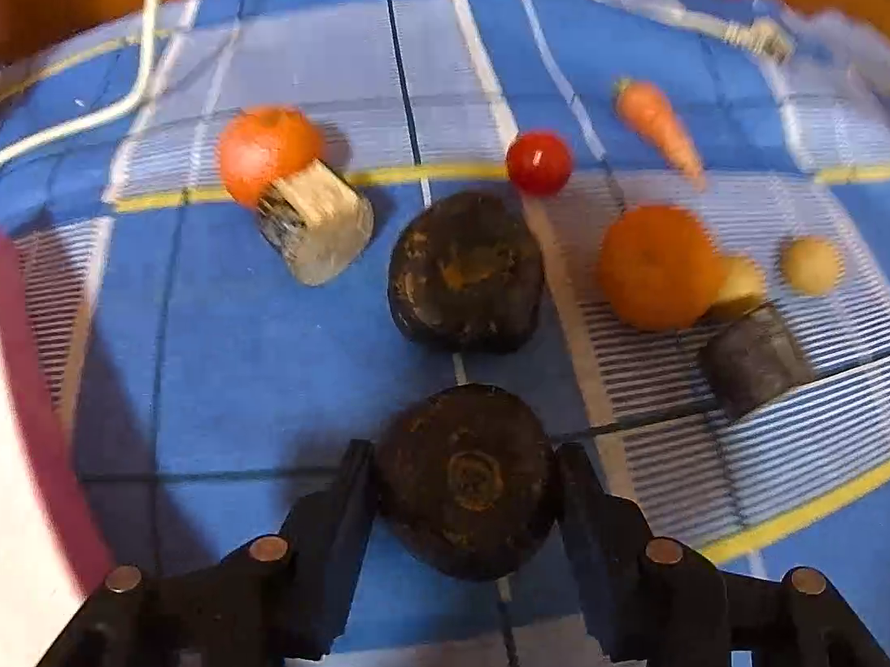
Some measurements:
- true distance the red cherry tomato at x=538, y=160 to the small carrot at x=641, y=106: 7.5 centimetres
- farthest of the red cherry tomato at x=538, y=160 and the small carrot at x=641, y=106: the small carrot
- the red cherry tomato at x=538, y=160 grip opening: 2.5 centimetres
